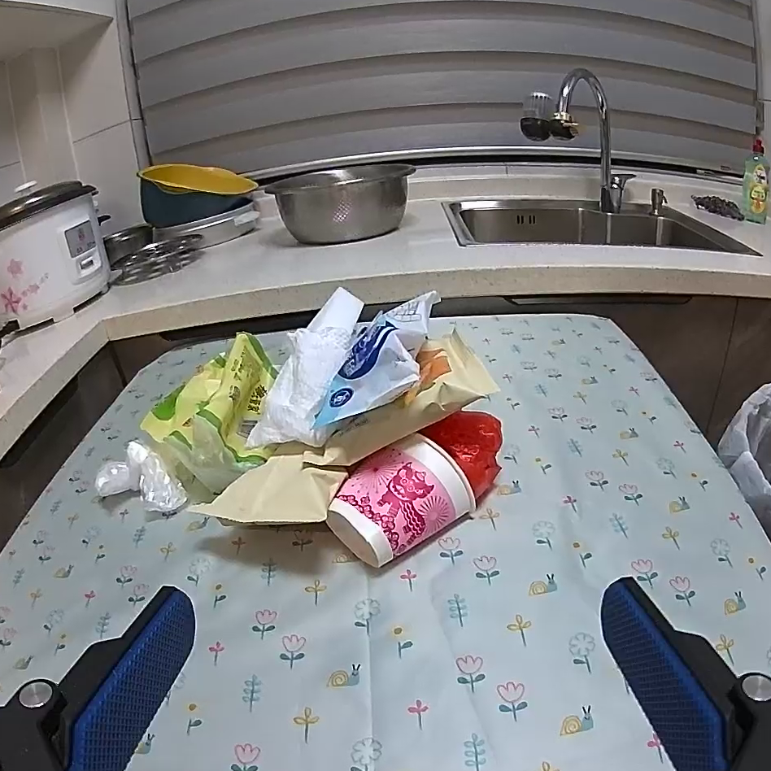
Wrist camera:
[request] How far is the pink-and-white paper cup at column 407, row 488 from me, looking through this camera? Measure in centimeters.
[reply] I'd say 33.3 cm.
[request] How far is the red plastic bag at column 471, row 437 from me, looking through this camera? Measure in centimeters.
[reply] I'd say 36.5 cm.
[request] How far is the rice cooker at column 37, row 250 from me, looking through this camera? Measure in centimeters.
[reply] I'd say 62.0 cm.
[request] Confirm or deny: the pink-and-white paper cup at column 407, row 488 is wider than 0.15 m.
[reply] No
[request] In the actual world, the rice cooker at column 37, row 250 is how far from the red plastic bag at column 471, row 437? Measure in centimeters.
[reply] My estimate is 75.1 cm.
